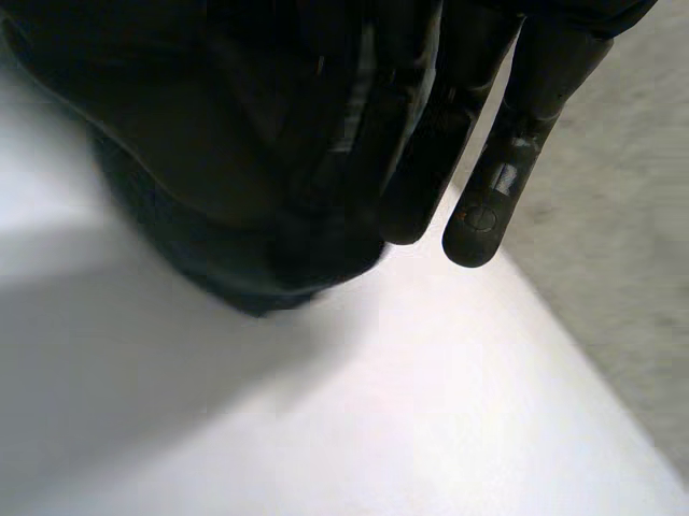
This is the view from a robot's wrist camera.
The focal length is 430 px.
What's the distance between the spot at pixel <479, 487> and the spot at pixel <593, 129>?
1) 29 cm
2) 49 cm
3) 84 cm
4) 143 cm
Answer: 2) 49 cm
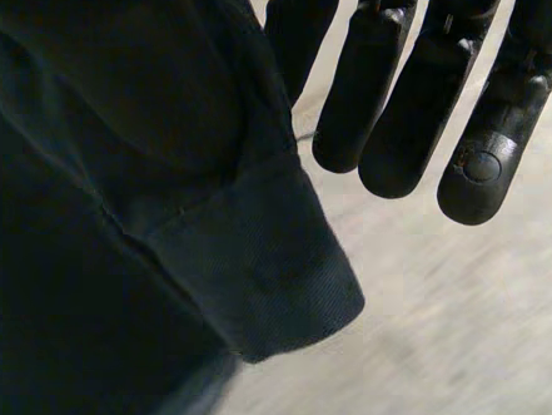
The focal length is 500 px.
What's the distance between the spot at pixel <525, 329> and the spot at pixel <468, 413>?
1) 12 cm
2) 9 cm
3) 6 cm
Answer: 1) 12 cm
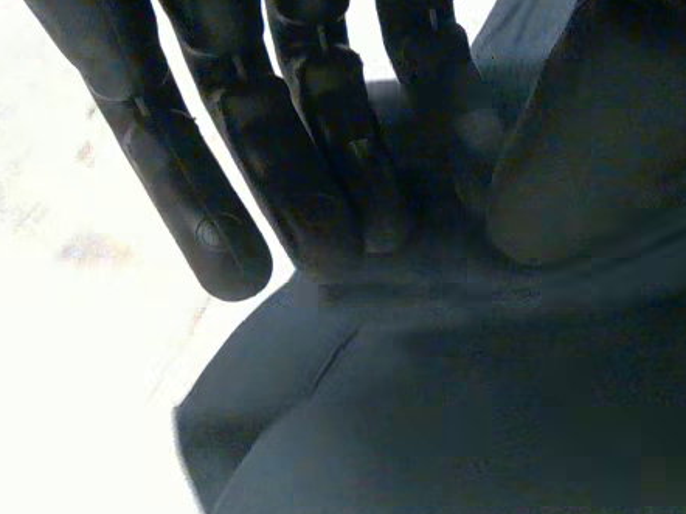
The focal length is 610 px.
What's the distance between the spot at pixel <104, 270> and the spot at pixel <48, 312>?
1) 8 cm
2) 5 cm
3) 3 cm
4) 13 cm
Answer: 2) 5 cm
